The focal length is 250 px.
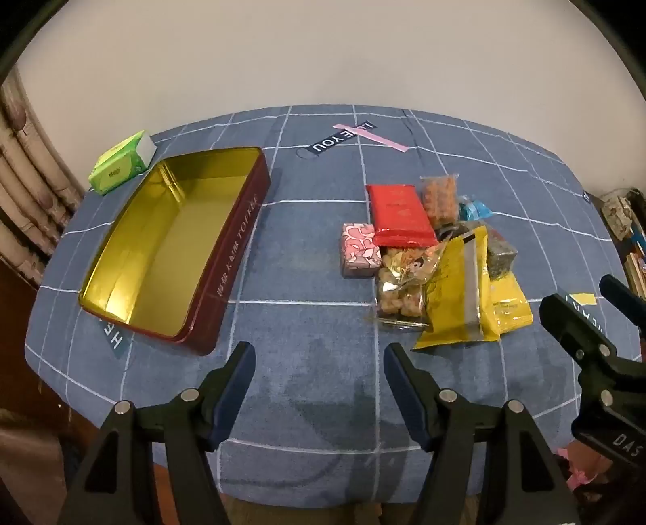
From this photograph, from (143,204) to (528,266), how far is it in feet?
1.66

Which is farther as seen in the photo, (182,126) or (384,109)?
(182,126)

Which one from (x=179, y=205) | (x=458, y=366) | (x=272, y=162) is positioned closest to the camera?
(x=458, y=366)

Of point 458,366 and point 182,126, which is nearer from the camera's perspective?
point 458,366

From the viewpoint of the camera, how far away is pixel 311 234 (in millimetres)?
255

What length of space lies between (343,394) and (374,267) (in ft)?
0.36

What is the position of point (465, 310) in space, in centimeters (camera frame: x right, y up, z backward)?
(10.7, -2.3, -15.8)

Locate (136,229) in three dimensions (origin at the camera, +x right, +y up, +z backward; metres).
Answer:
(-0.246, 0.066, -0.266)

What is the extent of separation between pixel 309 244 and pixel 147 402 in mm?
229

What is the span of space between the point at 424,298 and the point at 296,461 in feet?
0.55

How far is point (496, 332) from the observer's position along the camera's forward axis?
139 mm

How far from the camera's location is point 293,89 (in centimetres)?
39.0

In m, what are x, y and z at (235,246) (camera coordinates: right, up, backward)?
(-0.079, 0.030, -0.226)

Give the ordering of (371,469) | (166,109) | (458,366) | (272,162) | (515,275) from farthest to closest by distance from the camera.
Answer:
(166,109) → (272,162) → (515,275) → (458,366) → (371,469)

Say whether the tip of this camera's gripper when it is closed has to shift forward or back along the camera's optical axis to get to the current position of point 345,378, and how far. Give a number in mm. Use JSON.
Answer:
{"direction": "forward", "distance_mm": 54}

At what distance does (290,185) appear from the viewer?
0.968ft

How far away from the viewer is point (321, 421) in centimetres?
16.8

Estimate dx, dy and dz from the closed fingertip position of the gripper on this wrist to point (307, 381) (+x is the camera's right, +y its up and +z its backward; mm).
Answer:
(-8, -46, -55)

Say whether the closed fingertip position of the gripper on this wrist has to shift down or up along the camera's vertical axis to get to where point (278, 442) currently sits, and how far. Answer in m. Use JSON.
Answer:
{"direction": "down", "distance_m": 0.091}

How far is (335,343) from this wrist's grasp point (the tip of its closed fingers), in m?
0.07

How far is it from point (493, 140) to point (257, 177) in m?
0.47

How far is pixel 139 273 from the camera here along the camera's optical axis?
0.24 metres

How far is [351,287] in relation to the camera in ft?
0.73

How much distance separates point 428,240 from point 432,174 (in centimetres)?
14.9

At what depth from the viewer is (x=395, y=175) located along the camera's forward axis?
0.29 m

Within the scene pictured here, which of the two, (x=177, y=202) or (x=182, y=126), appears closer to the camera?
(x=177, y=202)

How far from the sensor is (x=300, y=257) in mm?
242
